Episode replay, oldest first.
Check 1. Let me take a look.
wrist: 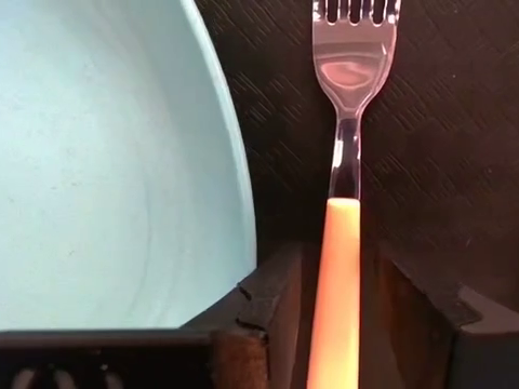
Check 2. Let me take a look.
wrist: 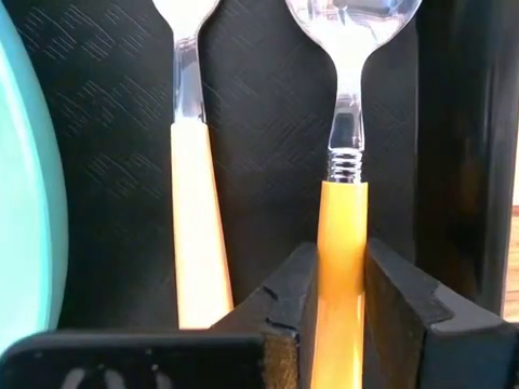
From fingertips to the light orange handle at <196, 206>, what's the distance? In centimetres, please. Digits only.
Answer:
4.7
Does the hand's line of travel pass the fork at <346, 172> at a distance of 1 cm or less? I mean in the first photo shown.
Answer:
no
